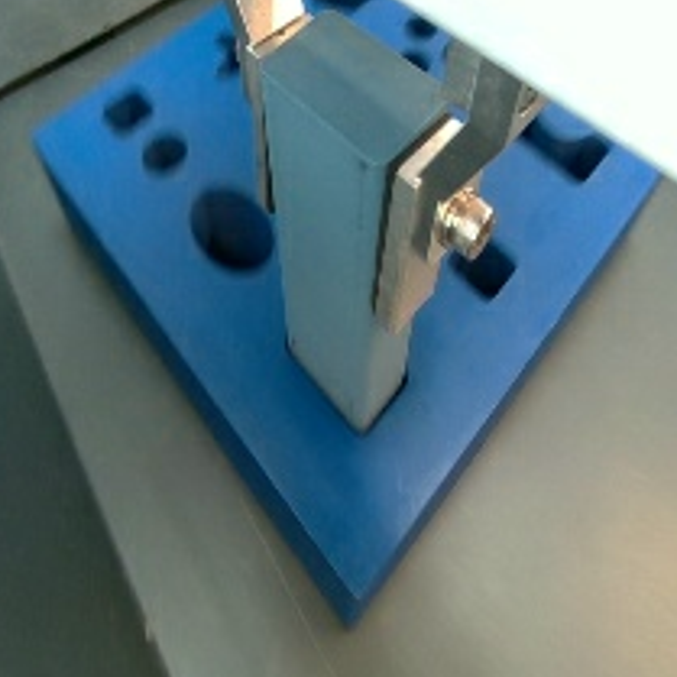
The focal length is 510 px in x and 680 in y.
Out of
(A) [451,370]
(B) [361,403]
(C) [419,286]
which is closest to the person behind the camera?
(C) [419,286]

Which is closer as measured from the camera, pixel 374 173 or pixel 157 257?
pixel 374 173

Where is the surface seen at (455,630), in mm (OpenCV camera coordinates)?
(46, 86, 202)

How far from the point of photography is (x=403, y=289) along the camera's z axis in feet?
0.433

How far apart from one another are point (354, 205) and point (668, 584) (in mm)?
186

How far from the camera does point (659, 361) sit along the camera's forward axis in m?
0.258

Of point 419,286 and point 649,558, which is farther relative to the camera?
point 649,558

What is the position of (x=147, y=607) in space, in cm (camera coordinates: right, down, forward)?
(-7.7, 8.1, 19.9)

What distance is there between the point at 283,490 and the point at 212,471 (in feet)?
0.218

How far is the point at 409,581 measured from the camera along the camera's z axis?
209 millimetres

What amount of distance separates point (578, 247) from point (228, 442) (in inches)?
6.25

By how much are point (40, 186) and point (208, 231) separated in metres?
0.134

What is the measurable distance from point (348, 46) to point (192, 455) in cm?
15.4

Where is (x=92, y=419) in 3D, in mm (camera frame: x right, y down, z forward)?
(-117, 29, 233)

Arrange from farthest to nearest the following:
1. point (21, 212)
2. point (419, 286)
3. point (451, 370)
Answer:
point (21, 212) → point (451, 370) → point (419, 286)

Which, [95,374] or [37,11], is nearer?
[95,374]

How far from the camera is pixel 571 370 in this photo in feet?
0.831

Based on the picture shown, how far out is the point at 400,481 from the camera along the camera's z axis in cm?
17.3

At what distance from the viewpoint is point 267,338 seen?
0.196 metres

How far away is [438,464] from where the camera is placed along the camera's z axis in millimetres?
177

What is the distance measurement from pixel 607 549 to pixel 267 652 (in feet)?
0.474

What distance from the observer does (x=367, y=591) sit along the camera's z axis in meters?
0.158

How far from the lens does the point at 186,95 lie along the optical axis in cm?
25.6
